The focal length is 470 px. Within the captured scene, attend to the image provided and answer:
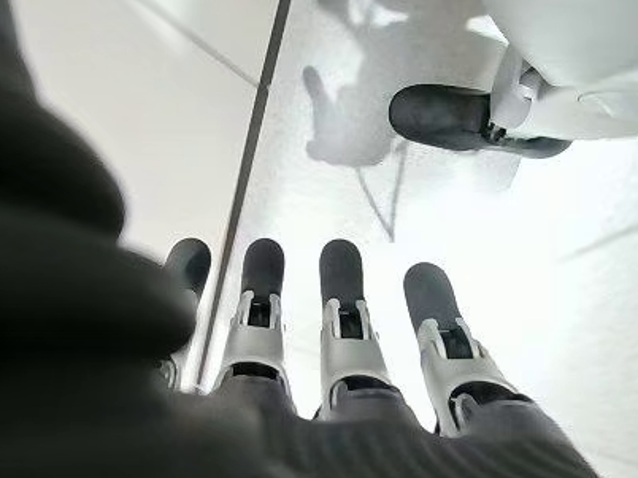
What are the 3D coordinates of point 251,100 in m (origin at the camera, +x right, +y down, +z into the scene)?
(-0.070, -0.144, 0.489)

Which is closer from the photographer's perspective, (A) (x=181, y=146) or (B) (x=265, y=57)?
(A) (x=181, y=146)

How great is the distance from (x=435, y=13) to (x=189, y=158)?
0.325 meters

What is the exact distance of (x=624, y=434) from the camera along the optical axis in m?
0.515

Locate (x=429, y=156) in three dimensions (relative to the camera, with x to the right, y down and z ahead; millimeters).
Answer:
(120, -91, 542)

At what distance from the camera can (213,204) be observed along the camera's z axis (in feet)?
1.500

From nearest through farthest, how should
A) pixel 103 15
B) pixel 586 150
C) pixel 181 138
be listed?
pixel 103 15 < pixel 181 138 < pixel 586 150

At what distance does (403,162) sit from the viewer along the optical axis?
546mm

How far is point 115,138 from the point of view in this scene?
29.3cm

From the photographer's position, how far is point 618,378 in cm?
51.5

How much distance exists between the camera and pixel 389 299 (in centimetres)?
55.6

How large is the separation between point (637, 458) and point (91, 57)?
606 mm

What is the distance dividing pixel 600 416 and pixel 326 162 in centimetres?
38.9

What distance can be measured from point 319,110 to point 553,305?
0.326m

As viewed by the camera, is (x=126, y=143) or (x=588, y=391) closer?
(x=126, y=143)

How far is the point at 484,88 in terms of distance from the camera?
0.531 m

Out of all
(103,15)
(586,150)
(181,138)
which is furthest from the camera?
(586,150)

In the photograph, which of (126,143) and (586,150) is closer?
(126,143)

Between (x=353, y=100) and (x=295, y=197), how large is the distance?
0.418ft

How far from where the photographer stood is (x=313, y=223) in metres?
0.565

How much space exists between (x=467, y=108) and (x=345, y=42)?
0.157 m

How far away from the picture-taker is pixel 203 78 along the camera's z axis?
0.383 m

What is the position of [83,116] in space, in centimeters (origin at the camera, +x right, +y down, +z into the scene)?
(-13.7, -7.2, 26.1)
